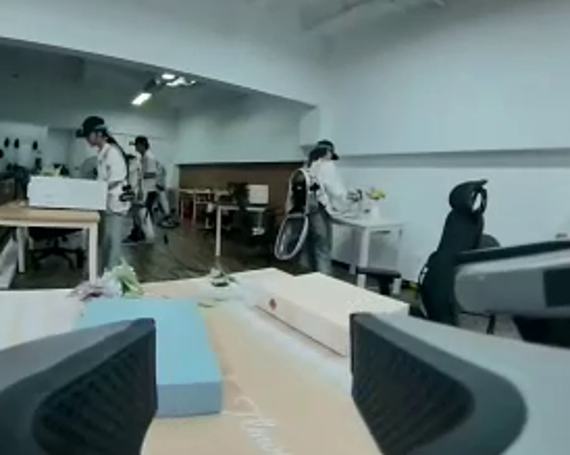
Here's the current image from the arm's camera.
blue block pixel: x=177, y=354
